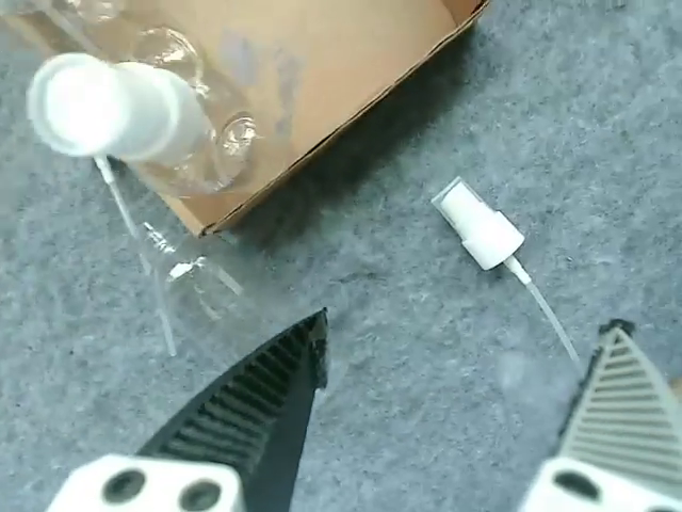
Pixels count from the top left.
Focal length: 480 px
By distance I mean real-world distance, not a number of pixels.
what is distance between pixel <471, 28> and pixel <509, 476>
Tell me briefly.
That's roughly 21.7 centimeters.
Depth to pixel <329, 29>, please. Tell me briefly.
Its depth is about 21.7 centimeters.
In three-dimensional space, how far apart are pixel <380, 195> and pixel <375, 307>? Tell me briefly.
That's roughly 5.4 centimeters.
Estimate depth: pixel <380, 195>. Tell me briefly.
Roughly 22.7 centimeters from the viewpoint.
